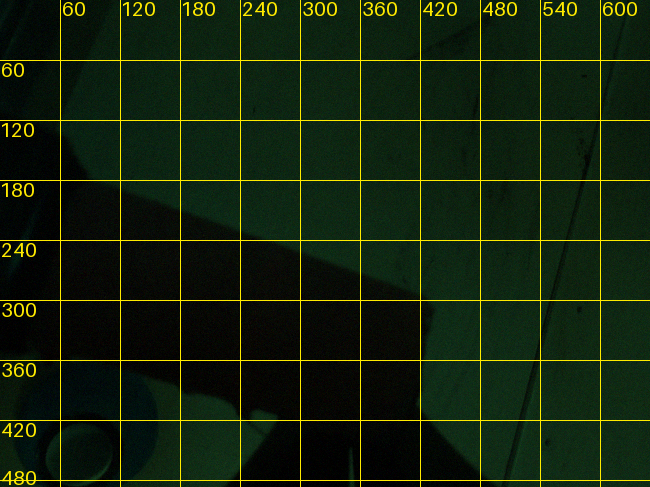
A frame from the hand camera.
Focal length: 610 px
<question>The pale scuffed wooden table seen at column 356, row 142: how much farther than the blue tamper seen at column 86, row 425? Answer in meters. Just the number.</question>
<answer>0.116</answer>
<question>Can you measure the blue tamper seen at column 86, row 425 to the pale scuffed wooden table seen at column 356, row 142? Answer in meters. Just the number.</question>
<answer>0.175</answer>
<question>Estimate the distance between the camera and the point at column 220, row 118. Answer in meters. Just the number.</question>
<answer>0.272</answer>
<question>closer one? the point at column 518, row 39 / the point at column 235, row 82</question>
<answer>point at column 235, row 82</answer>
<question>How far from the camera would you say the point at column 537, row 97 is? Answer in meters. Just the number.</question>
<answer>0.331</answer>
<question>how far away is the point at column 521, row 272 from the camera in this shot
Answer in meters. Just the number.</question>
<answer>0.313</answer>
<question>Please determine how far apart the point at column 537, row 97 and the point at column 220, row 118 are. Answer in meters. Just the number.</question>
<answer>0.171</answer>
